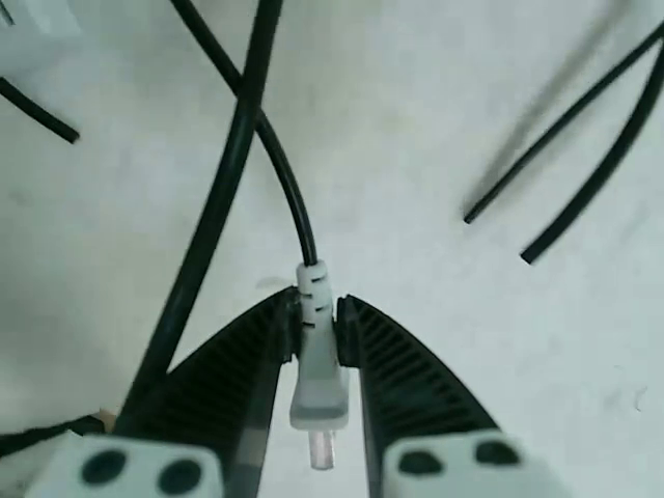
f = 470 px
- Say how far the surface at (574,339) is from the two-prong plug at (316,379). Measure in millimeters.
= 120
- Say how far the surface at (442,470) is from the surface at (192,78). Measure in millimeters.
= 134
- Say how far the surface at (405,251) is from the surface at (540,360). Measure in millimeters.
= 78
- Say how far the surface at (324,107) is from the surface at (200,392). Measure in millimeters.
= 100
- Between the two-prong plug at (316,379) and the surface at (200,392), what's closest to the camera?
= surface at (200,392)
- how about the surface at (574,339), is it farther than 100 mm from the camera
= Yes.
